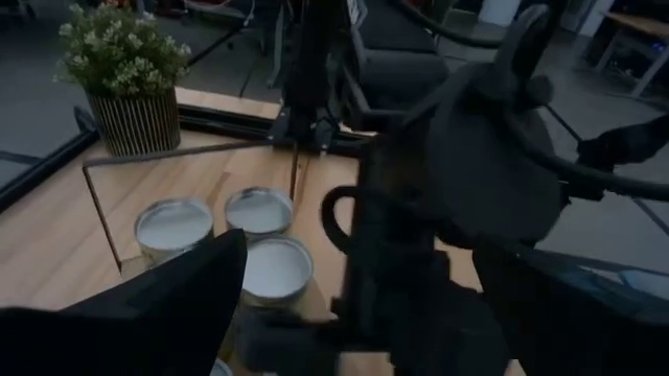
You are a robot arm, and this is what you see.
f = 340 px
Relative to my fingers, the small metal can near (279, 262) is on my left.
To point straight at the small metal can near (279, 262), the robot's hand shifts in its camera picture down.
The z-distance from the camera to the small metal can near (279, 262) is 29 cm.
